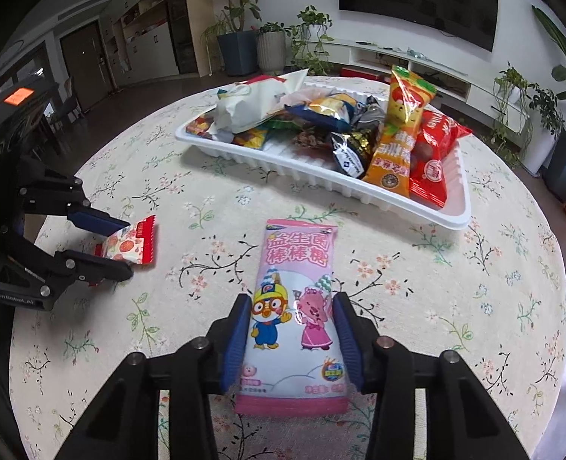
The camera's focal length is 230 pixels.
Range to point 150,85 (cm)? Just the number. 264.5
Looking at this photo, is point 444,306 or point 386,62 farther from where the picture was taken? point 386,62
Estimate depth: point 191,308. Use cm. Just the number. 12.5
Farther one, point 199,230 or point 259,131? point 259,131
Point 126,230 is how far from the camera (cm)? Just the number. 14.8
